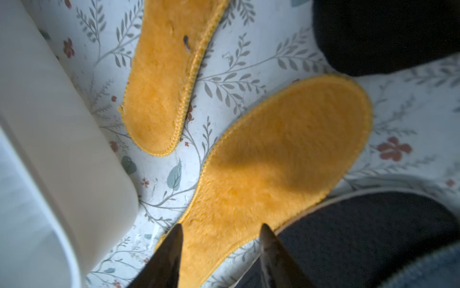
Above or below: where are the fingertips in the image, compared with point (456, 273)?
Above
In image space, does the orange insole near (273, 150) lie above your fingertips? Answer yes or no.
Yes
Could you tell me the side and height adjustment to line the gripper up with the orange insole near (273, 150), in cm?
Right by 3.4 cm, up by 3.4 cm
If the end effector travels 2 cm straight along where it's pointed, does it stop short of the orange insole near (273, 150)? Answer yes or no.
Yes
